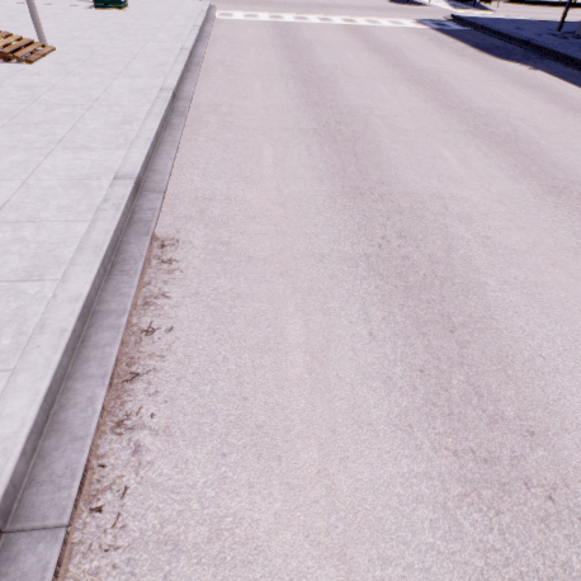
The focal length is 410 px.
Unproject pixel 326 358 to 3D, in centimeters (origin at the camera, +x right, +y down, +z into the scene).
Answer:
(38, 69, 410)

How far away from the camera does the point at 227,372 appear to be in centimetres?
393

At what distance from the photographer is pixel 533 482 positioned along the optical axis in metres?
3.16

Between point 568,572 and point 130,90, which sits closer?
point 568,572

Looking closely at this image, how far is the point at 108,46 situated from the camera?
14.0m

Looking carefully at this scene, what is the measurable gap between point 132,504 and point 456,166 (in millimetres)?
7816

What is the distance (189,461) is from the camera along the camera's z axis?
3242 mm

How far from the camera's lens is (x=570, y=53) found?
16911 millimetres

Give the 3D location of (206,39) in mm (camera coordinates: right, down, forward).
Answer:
(-3355, -10059, 16682)

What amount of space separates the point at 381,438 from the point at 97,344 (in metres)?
2.86

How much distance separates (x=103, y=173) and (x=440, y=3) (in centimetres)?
3983

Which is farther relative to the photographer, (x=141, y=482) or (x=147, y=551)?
(x=141, y=482)

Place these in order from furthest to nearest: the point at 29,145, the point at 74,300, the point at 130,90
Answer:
the point at 130,90
the point at 29,145
the point at 74,300

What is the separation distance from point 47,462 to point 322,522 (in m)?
2.14

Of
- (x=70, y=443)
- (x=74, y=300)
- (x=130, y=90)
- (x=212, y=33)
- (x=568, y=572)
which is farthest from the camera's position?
(x=212, y=33)

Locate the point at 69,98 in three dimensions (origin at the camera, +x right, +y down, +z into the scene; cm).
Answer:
(-498, -433, 945)

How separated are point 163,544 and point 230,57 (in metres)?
15.6

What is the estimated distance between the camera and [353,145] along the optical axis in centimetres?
867

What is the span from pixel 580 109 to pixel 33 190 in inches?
542

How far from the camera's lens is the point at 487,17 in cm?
2622

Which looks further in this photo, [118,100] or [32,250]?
[118,100]

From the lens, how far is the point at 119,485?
309 centimetres

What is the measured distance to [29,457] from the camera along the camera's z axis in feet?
10.2
